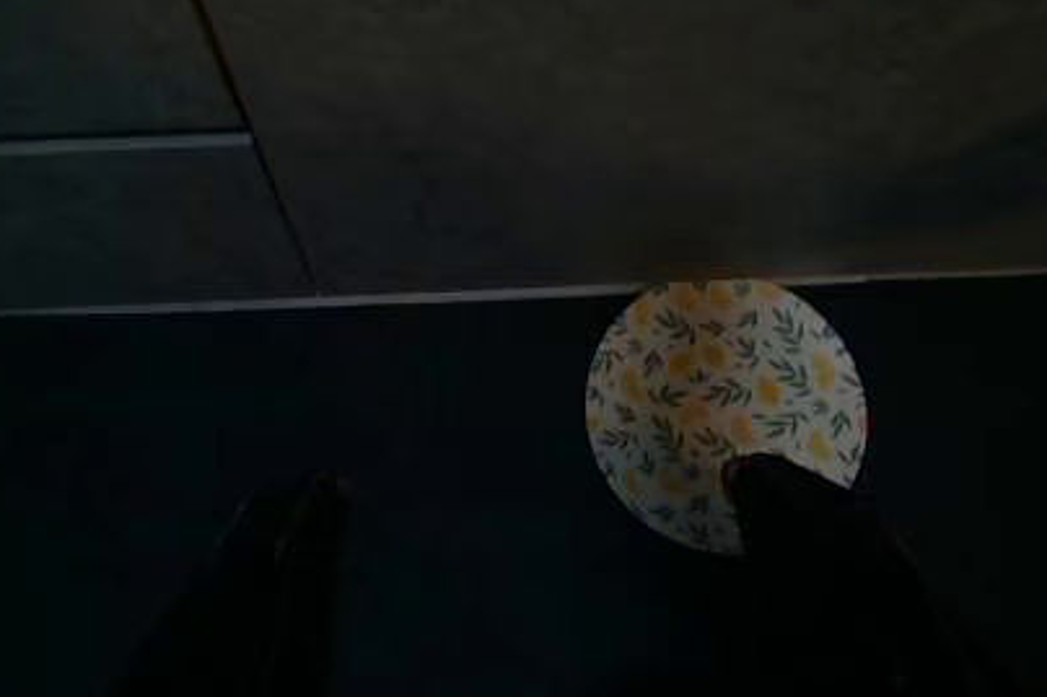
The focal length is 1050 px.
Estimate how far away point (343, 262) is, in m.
0.573
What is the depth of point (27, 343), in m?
0.714
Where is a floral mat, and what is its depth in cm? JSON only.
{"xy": [726, 410], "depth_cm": 71.1}
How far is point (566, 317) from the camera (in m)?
0.724
